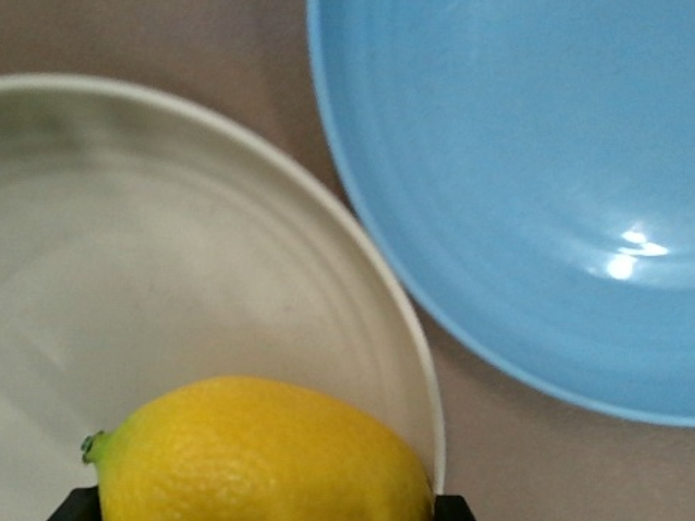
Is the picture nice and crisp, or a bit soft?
It's a bit soft and grainy overall.
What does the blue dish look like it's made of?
It looks like glazed ceramic, though it could be a glossy plastic.
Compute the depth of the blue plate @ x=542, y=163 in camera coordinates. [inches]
Approximately 6 inches.
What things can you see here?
A lemon, two plates and black gripper tips.
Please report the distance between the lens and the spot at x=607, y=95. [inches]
Approximately 6 inches.
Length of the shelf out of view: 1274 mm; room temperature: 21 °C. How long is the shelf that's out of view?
The shelf is 1274 mm long, according to the note.
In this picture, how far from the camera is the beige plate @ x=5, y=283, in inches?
Approximately 6 inches.
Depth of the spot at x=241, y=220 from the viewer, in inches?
Approximately 6 inches.
